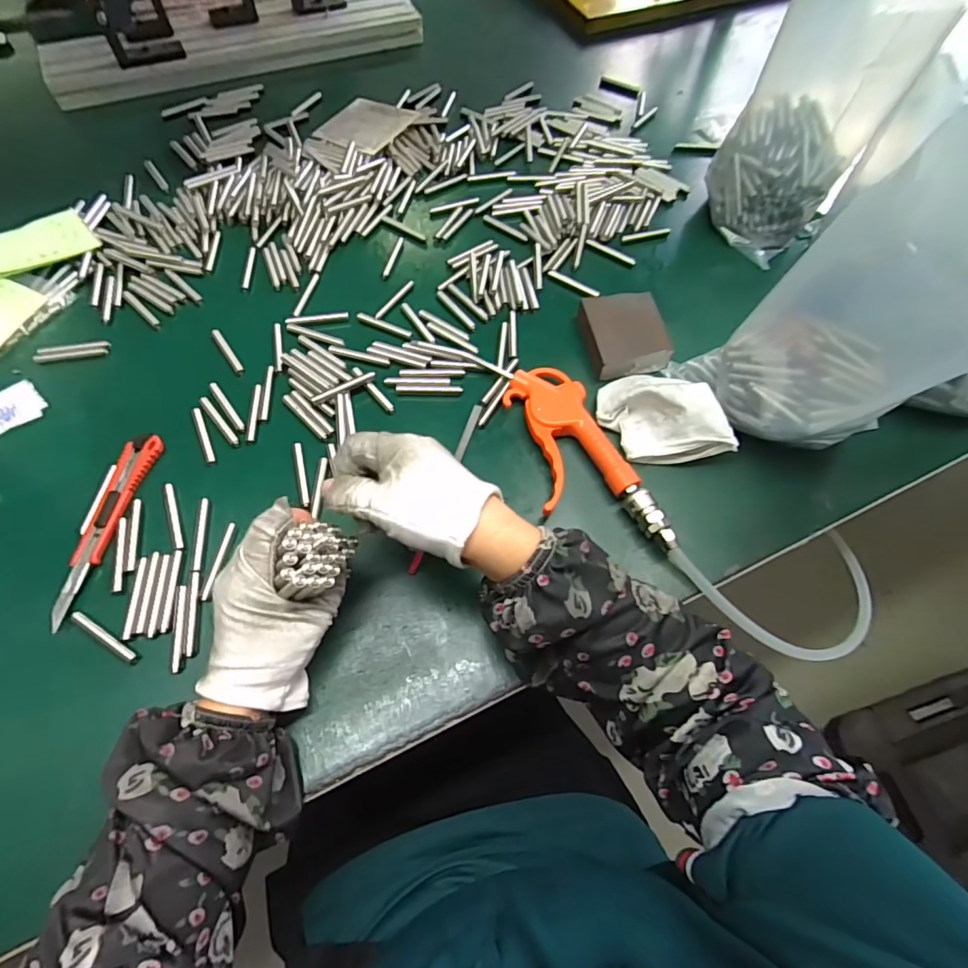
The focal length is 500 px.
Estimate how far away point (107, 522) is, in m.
0.37
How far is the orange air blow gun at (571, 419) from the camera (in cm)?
40.7
